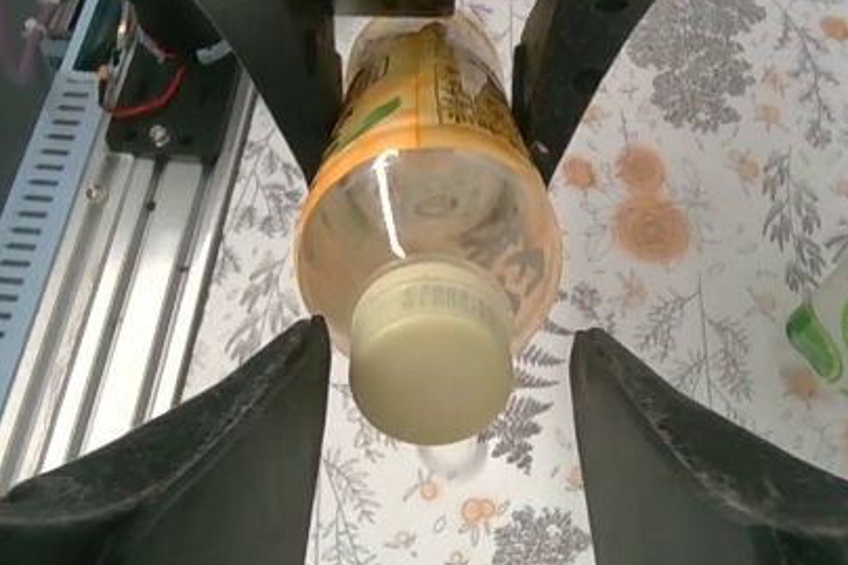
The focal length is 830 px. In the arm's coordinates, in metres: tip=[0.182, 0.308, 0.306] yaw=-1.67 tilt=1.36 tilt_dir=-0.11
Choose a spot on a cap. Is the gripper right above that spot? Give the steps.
Cap: at (433, 324)
Going straight down, the gripper lands at: (447, 344)
Offset right in the image ≈ -0.003 m
Offset up in the image ≈ 0.001 m
Image right, in the arm's axes = (cos(yaw), sin(yaw)) = (cos(-1.67), sin(-1.67)) = (-0.099, -0.995)
Image up, in the arm's axes = (-sin(yaw), cos(yaw)) = (0.995, -0.099)
Move = offset right · image right + offset up · image up = -0.003 · (-0.099, -0.995) + 0.001 · (0.995, -0.099) = (0.001, 0.003) m
Goal = tip + move = (0.182, 0.308) + (0.001, 0.003) = (0.183, 0.311) m
Distance to move = √(0.001² + 0.003²) = 0.003 m
Lined up (within 0.02 m)? 0.003 < 0.02, so yes
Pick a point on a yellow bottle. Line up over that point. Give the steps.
Yellow bottle: at (427, 246)
Going straight down, the gripper lands at: (447, 344)
Offset right in the image ≈ -0.004 m
Offset up in the image ≈ 0.025 m
Image right, in the arm's axes = (cos(yaw), sin(yaw)) = (cos(-1.67), sin(-1.67)) = (-0.099, -0.995)
Image up, in the arm's axes = (-sin(yaw), cos(yaw)) = (0.995, -0.099)
Move = offset right · image right + offset up · image up = -0.004 · (-0.099, -0.995) + 0.025 · (0.995, -0.099) = (0.025, 0.002) m
Goal = tip + move = (0.182, 0.308) + (0.025, 0.002) = (0.207, 0.310) m
Distance to move = √(0.025² + 0.002²) = 0.025 m
Lined up before moving (within 0.02 m)? 0.025 ≥ 0.02, so no
